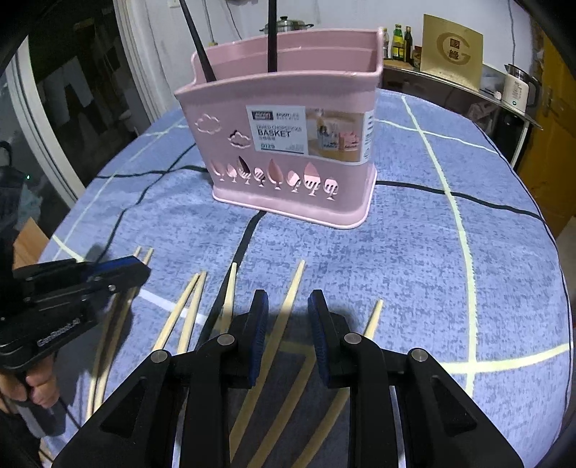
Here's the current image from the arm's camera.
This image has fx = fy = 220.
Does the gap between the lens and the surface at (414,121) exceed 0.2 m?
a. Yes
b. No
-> a. Yes
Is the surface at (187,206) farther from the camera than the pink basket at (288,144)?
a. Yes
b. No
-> a. Yes
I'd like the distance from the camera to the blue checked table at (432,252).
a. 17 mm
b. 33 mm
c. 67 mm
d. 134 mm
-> d. 134 mm
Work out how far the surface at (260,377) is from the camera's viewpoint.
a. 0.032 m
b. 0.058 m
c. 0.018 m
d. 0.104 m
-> d. 0.104 m
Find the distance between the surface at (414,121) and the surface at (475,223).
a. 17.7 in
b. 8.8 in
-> b. 8.8 in
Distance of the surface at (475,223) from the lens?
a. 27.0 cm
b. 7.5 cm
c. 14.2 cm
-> c. 14.2 cm
